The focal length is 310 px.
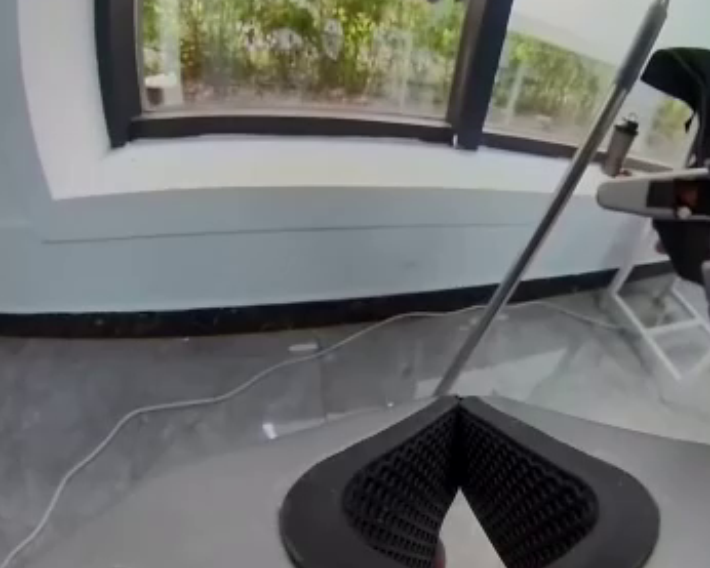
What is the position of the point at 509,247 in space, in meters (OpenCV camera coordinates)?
(0.383, -0.089, 0.703)

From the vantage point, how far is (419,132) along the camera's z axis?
757mm

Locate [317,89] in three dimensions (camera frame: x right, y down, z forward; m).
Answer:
(-0.126, -0.508, 0.751)

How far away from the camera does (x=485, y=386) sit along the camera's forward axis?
25.91 inches

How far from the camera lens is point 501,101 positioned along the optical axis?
2.440 ft

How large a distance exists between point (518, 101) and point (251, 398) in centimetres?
105.4

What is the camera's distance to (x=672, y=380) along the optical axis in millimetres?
543

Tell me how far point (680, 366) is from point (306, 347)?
43.20 inches

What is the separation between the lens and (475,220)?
0.636 m

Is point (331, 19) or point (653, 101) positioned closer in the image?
point (331, 19)

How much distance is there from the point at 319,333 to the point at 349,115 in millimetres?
551

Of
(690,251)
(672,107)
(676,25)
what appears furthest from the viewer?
(672,107)

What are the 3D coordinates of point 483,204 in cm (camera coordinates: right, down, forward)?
(27.1, -17.2, 61.0)

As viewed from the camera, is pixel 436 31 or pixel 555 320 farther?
pixel 555 320

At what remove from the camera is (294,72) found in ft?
2.361

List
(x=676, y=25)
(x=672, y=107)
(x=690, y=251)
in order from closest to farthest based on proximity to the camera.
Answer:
(x=690, y=251) < (x=676, y=25) < (x=672, y=107)

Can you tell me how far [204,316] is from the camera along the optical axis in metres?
0.734

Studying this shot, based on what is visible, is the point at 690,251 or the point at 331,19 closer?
the point at 690,251

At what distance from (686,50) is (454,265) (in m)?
0.784

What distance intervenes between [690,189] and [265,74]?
0.896 m

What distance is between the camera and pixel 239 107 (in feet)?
2.441

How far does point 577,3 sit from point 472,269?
0.846 m

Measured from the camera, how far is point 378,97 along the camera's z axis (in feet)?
2.528
